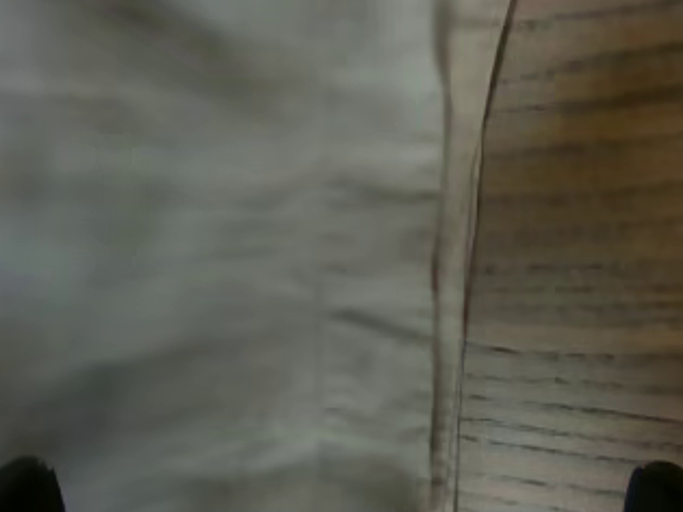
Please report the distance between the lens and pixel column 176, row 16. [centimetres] Pixel column 176, row 16 sits about 16.3 cm away.
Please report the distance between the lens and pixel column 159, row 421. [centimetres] Pixel column 159, row 421 sits about 20.7 cm away.
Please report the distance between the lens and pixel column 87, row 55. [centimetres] Pixel column 87, row 55 sits about 17.3 cm away.
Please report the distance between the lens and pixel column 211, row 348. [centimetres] Pixel column 211, row 348 sits about 19.2 cm away.
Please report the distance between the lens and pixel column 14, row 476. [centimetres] Pixel column 14, row 476 sits about 8.5 cm away.
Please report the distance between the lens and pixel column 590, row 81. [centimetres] Pixel column 590, row 81 sits about 14.2 cm away.
